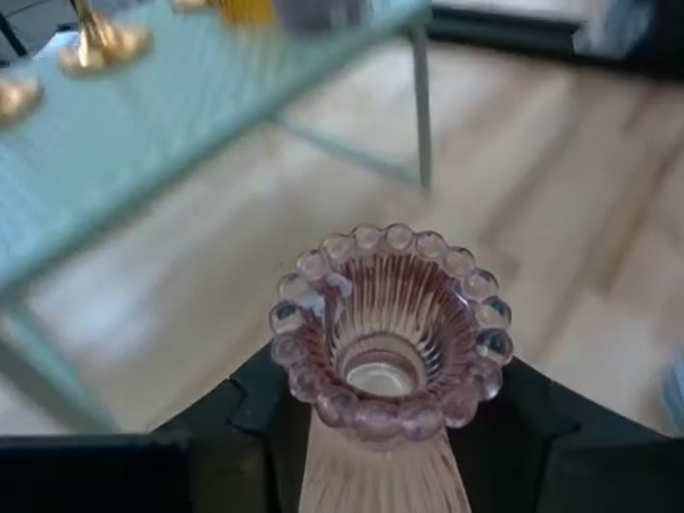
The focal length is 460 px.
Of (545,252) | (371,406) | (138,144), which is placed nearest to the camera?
(371,406)

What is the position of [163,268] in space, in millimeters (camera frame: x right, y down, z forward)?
(-154, 10, 394)

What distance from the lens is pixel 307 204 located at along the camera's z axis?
42.0cm

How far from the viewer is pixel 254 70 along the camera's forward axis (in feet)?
0.90

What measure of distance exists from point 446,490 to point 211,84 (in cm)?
26.7

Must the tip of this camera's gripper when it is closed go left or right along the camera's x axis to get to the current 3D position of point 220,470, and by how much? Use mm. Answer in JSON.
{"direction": "left", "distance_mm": 19}

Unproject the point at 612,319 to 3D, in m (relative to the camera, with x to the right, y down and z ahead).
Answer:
(0.175, 0.041, 0.301)

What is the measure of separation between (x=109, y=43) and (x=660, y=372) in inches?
16.21

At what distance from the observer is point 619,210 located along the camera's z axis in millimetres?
359

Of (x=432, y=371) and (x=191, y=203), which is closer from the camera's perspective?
(x=432, y=371)

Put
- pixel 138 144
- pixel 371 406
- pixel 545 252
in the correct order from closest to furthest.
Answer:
pixel 371 406 → pixel 138 144 → pixel 545 252

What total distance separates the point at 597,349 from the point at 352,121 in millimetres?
325

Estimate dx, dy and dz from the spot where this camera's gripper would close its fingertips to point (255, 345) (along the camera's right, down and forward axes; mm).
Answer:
(-70, 44, 220)

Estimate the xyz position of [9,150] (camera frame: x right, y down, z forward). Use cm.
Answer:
(-18.9, -6.0, 25.7)

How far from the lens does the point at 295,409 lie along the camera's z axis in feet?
0.25

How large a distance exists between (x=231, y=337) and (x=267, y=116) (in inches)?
6.55

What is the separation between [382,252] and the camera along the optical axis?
0.09 m

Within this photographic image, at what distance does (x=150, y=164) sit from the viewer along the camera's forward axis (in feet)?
0.74

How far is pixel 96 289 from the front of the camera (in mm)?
389

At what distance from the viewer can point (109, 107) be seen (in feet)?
0.89

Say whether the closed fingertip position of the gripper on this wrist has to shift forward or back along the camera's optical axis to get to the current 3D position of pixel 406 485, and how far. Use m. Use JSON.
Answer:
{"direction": "forward", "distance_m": 0.145}

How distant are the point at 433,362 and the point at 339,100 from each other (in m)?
0.48

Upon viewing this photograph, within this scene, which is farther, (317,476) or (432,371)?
(317,476)

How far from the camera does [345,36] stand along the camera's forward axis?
0.924 feet

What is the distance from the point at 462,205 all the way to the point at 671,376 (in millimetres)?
197

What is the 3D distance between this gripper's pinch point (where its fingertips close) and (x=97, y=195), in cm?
16.9

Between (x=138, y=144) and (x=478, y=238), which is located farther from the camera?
(x=478, y=238)
